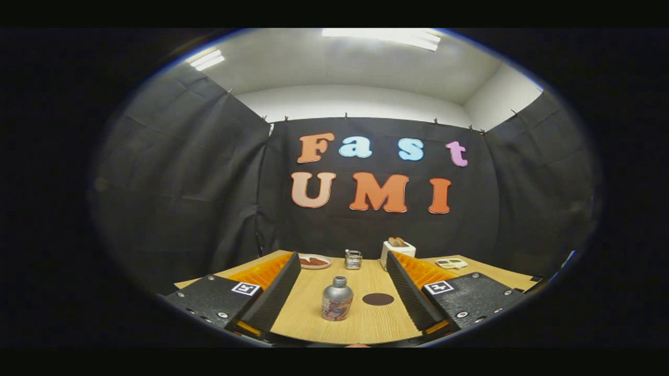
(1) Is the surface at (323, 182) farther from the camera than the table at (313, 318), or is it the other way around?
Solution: The surface at (323, 182).
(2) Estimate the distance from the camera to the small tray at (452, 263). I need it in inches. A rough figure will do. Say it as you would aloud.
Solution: Twenty-five inches.
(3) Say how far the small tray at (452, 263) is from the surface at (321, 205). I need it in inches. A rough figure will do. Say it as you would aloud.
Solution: Thirty-two inches.
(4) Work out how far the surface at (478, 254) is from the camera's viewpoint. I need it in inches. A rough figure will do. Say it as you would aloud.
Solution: Thirty-two inches.
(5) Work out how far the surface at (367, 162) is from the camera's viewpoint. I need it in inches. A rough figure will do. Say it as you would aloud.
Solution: Forty-one inches.
